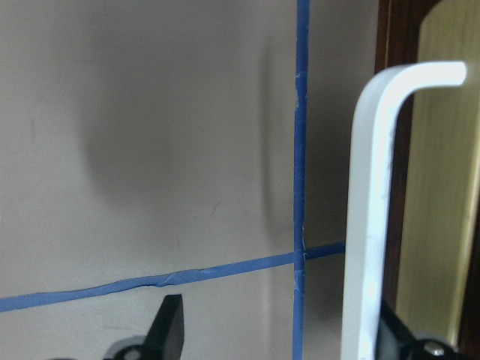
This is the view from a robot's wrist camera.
Which way is the white handle at pixel 367,225 from the fingertips, left or right, and how far?
1: 3.6 cm right
2: 3.6 cm left
1
Work out whether, in its camera frame, the gripper shifts up or down to point straight at the white handle at pixel 367,225.
1: down
2: up
2
